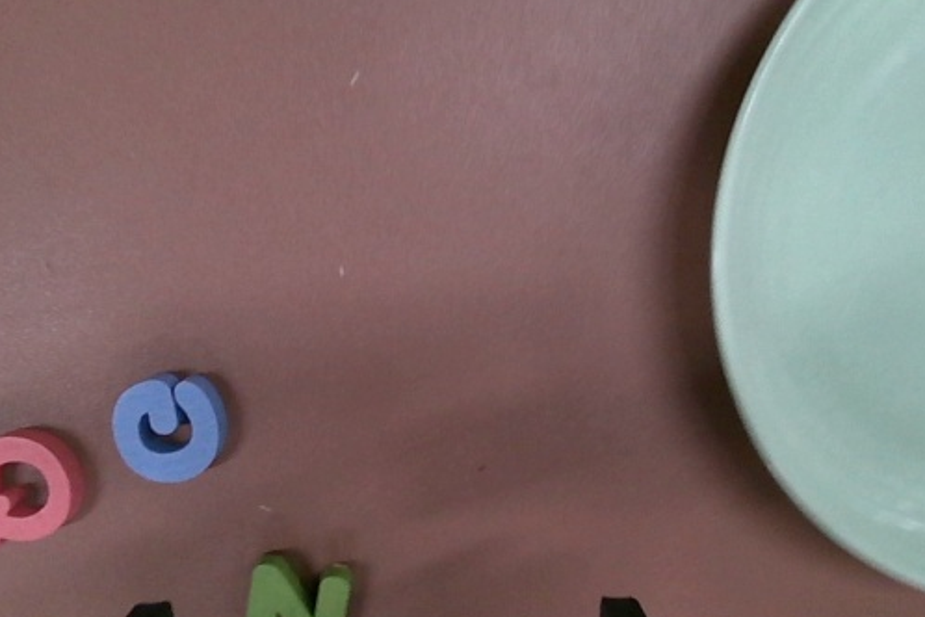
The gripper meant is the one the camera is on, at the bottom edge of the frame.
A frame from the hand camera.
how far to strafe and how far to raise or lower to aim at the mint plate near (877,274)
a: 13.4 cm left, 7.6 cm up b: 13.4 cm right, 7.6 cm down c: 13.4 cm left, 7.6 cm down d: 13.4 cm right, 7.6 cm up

d: 13.4 cm right, 7.6 cm up

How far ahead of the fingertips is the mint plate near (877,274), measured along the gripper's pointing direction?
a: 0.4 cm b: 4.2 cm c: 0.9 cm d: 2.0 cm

b: 4.2 cm

